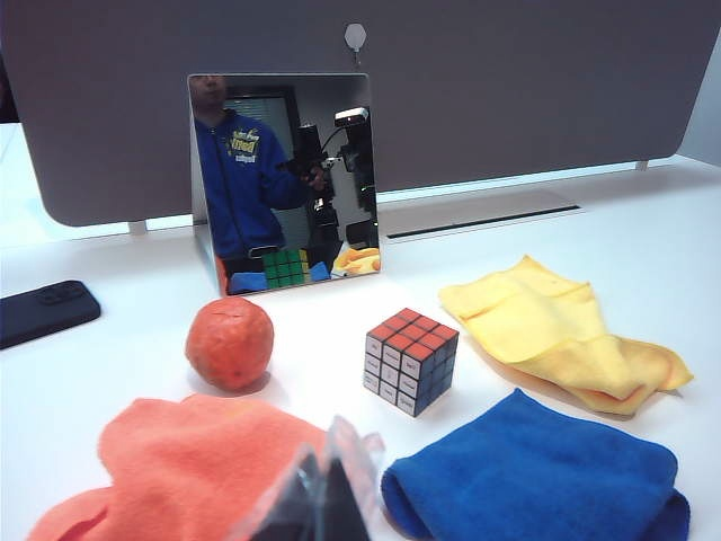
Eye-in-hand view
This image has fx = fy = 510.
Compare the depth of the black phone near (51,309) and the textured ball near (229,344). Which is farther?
The black phone is more distant.
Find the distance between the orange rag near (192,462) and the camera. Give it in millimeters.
It's 303 millimeters away.
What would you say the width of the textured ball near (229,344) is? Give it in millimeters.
About 68 millimeters across.
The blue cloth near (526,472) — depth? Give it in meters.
Roughly 0.343 meters from the viewpoint.
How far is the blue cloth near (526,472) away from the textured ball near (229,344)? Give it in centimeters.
About 23.5 centimeters.
